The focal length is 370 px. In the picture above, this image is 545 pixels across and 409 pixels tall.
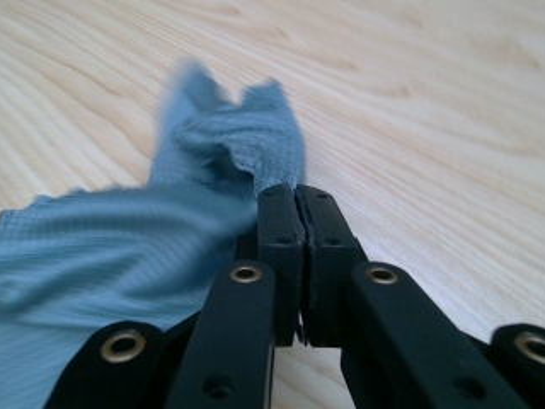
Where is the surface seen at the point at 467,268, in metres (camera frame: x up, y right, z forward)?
(-0.025, 0.075, 0.145)

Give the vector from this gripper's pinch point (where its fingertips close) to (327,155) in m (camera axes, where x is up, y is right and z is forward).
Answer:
(0.029, 0.020, 0.061)

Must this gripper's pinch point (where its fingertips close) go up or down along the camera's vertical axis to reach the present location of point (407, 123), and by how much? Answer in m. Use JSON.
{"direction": "up", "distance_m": 0.046}

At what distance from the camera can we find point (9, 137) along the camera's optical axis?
182mm

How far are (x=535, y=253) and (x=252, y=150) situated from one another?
0.118 meters

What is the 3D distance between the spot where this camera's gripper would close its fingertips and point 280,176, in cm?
2.9

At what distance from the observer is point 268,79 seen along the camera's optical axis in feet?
0.658

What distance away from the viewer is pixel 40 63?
0.210 metres

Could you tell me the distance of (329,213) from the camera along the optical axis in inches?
3.55

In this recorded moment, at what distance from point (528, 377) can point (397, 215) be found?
10.7 centimetres

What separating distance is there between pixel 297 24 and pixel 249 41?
0.033m

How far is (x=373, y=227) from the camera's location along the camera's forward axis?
0.154 m

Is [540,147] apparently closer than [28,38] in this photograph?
Yes

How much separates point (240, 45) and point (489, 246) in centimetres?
16.6

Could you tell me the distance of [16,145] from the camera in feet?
0.587

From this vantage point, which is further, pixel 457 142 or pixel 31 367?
pixel 457 142

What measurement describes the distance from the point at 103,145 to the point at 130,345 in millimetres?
143

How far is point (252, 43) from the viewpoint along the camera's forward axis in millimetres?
217

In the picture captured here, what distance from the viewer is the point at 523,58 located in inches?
8.18

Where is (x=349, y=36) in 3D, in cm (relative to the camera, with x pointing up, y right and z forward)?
(9.9, 4.6, 21.9)

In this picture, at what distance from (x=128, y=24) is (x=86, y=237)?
165 millimetres

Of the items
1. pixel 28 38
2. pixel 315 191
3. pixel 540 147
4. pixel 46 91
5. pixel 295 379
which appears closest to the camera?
pixel 315 191

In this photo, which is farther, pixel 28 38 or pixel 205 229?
pixel 28 38

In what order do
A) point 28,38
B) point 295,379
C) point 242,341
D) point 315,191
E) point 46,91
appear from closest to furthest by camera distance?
1. point 242,341
2. point 315,191
3. point 295,379
4. point 46,91
5. point 28,38

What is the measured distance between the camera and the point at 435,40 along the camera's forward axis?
21.7cm

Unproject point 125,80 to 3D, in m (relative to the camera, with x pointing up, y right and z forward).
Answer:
(0.068, -0.082, 0.202)

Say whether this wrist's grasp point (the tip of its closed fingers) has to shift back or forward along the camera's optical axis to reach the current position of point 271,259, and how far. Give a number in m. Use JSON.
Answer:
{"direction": "back", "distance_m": 0.036}
